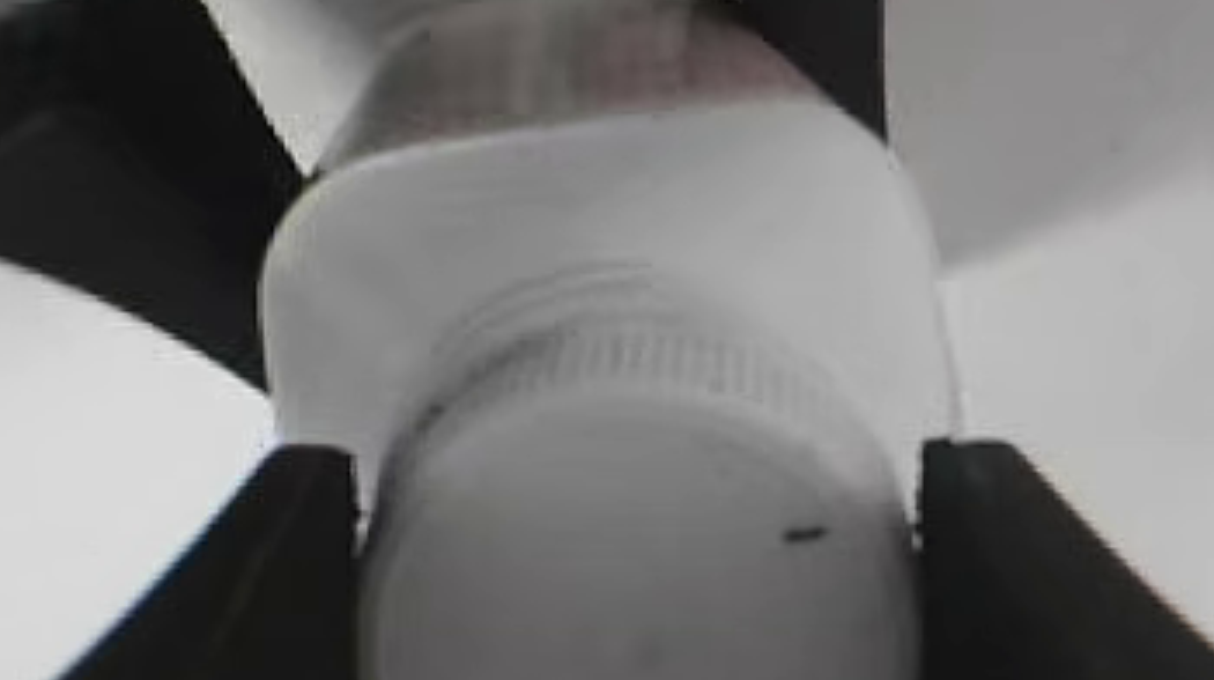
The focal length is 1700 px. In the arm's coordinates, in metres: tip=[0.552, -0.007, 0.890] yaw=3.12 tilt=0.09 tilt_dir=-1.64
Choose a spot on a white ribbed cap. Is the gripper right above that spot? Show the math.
White ribbed cap: pixel (636, 643)
Going straight down, the gripper lands at: (644, 575)
Offset right in the picture ~ -0.001 m
Offset up in the picture ~ 0.002 m
Picture right, in the arm's axes = (cos(yaw), sin(yaw)) = (cos(3.12), sin(3.12)) = (-1.000, 0.022)
Picture up, in the arm's axes = (-sin(yaw), cos(yaw)) = (-0.022, -1.000)
Move = offset right * picture right + offset up * picture up = -0.001 * (-1.000, 0.022) + 0.002 * (-0.022, -1.000) = (0.001, -0.002) m
New position = tip + move = (0.552, -0.007) + (0.001, -0.002) = (0.553, -0.009) m
Distance to move = sqrt(0.001**2 + (-0.002)**2) = 0.002 m
Lined up (within 0.02 m)? 0.002 < 0.02, so yes
